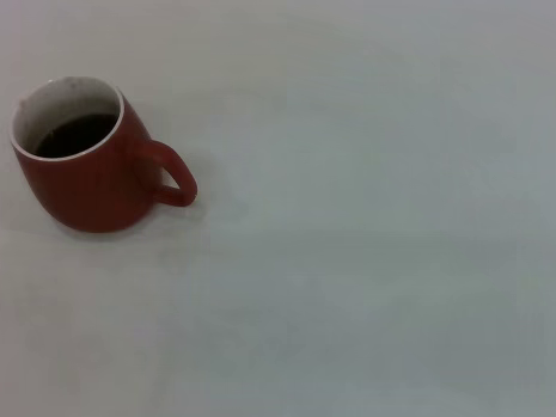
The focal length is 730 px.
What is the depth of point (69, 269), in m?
0.553
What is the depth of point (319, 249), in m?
0.560
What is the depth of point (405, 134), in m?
0.616
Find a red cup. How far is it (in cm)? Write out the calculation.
Location: (96, 173)
Edges: (44, 208), (140, 120)
Size in pixels = sqrt((140 - 44)**2 + (208 - 120)**2) = 130 px
True size ~ 9.7 cm
Depth = focal length * true size / size in pixels = 730 * 9.7 / 130 = 54.5 cm
